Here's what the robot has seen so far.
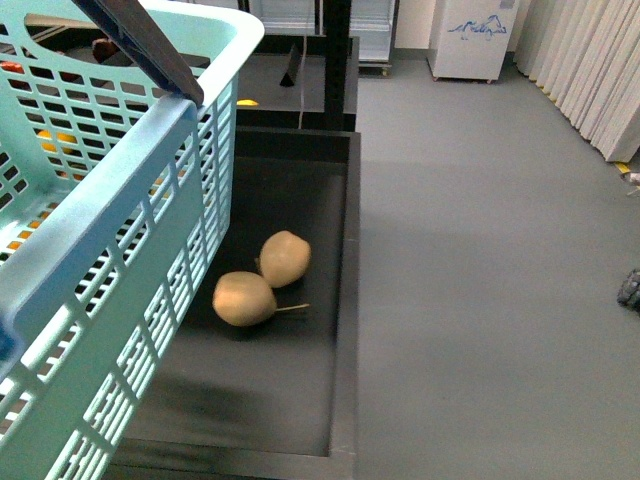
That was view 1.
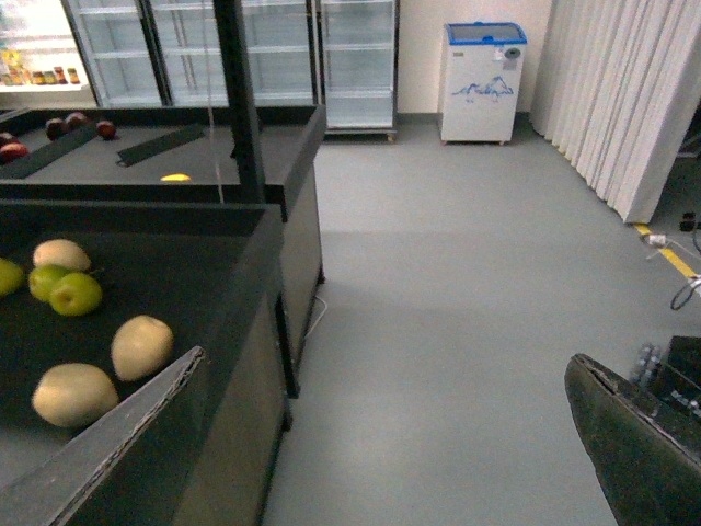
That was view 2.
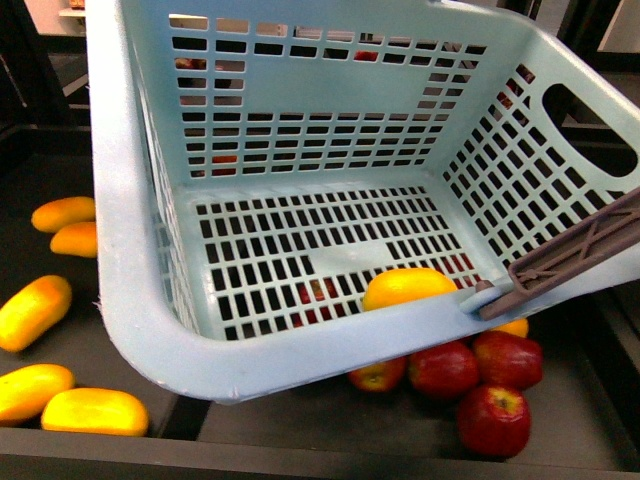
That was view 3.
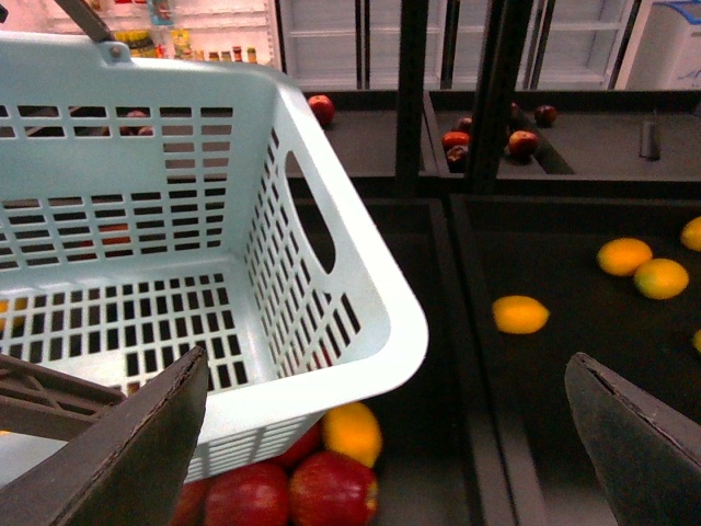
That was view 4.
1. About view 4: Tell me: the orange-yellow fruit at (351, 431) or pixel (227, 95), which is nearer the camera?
pixel (227, 95)
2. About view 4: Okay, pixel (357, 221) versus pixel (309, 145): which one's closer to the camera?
pixel (357, 221)
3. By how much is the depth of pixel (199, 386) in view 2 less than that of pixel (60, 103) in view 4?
0.200 meters
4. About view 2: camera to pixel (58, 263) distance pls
0.800 meters
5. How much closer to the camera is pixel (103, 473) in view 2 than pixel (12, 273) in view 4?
0.304 meters
